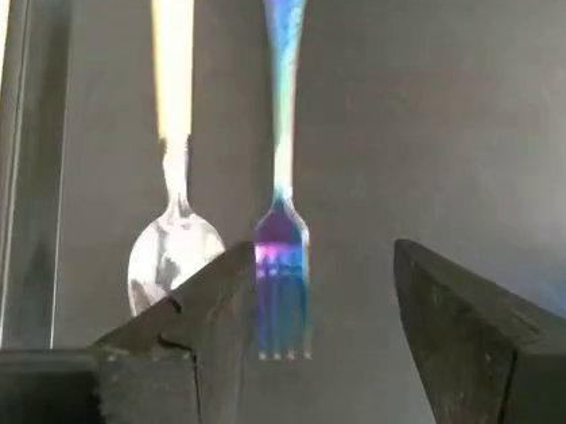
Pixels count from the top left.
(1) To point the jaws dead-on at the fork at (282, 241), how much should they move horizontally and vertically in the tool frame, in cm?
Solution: left: 1.3, then down: 4.4
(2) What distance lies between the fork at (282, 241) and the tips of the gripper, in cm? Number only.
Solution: 10.1
